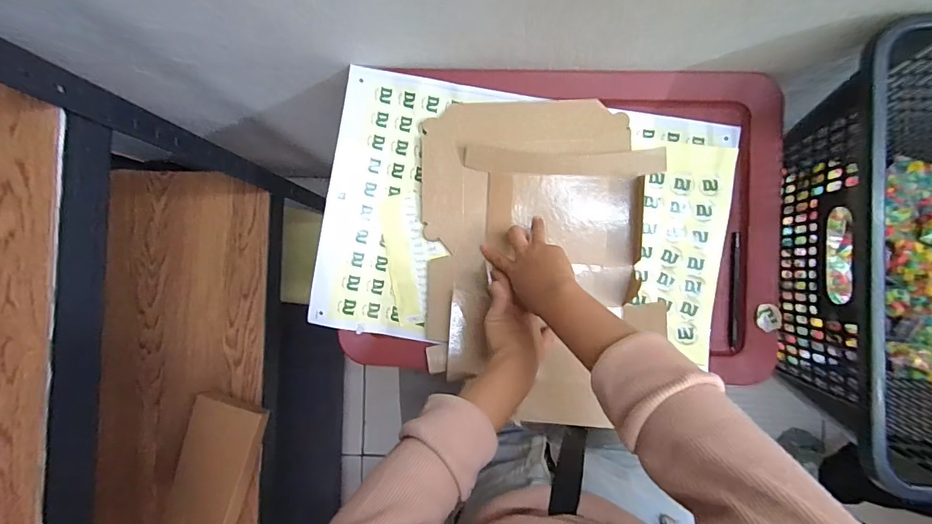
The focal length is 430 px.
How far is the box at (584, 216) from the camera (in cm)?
51.8
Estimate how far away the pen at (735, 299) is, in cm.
51.3
